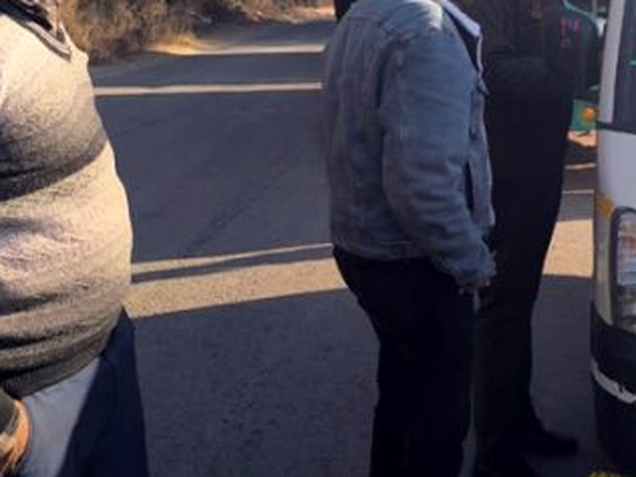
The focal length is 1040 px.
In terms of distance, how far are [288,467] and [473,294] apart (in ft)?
4.56

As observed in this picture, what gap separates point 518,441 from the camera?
3695 mm

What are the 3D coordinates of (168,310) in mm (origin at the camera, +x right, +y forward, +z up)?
(-799, 5718, -387)

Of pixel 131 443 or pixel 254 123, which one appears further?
pixel 254 123

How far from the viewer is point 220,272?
21.0 feet

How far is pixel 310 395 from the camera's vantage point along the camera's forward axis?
453 centimetres

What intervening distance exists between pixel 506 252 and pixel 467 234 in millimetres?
969

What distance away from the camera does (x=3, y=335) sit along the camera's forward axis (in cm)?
184

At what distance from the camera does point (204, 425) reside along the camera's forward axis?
4282 mm

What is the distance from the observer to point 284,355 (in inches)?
198

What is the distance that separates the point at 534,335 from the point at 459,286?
2.53 m

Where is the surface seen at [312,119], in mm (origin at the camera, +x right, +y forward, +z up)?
(-56, 12826, 1470)

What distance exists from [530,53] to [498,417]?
4.16ft

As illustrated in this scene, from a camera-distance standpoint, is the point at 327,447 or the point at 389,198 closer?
the point at 389,198

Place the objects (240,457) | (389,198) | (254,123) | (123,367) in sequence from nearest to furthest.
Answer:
(123,367) → (389,198) → (240,457) → (254,123)

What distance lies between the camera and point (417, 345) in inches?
111

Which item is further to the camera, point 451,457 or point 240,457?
point 240,457

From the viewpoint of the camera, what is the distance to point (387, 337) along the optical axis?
287 cm

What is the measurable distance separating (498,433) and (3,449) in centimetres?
215

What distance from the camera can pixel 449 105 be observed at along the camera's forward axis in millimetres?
2557

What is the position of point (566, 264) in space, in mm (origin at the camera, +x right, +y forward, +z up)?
(1530, 6281, -163)

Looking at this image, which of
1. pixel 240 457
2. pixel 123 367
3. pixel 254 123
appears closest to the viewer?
pixel 123 367

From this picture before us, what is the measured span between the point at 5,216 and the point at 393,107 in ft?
3.62
